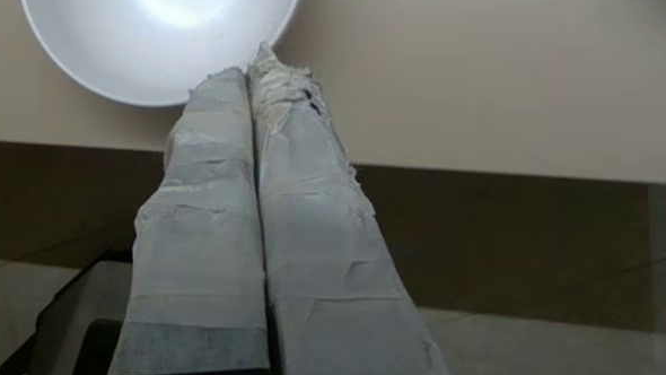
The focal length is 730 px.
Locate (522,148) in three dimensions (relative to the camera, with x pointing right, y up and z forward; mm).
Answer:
(75, 17, 317)

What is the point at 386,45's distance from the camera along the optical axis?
0.32 m

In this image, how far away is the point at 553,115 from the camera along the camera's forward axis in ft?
1.03

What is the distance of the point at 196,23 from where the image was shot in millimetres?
301

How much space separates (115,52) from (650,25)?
0.21 m

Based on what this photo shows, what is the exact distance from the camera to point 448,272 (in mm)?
1256

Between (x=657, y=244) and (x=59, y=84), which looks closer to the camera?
(x=59, y=84)

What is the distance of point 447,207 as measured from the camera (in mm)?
1247

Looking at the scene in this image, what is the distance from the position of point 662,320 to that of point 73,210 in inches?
38.59

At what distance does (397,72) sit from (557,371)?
3.442ft

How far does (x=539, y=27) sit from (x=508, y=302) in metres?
0.99

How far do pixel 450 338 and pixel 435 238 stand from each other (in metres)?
0.16

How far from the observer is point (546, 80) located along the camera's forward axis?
0.31 metres

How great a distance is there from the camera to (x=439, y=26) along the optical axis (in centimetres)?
31.2

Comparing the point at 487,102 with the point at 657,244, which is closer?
the point at 487,102

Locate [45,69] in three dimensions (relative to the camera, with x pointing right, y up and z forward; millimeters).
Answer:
(-136, 56, 326)

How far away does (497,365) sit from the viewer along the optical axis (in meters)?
1.27

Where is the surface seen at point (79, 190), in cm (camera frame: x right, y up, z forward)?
(-46.8, -0.8, 129.5)

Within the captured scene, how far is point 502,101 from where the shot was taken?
315 mm

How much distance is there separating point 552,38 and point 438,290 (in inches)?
38.58
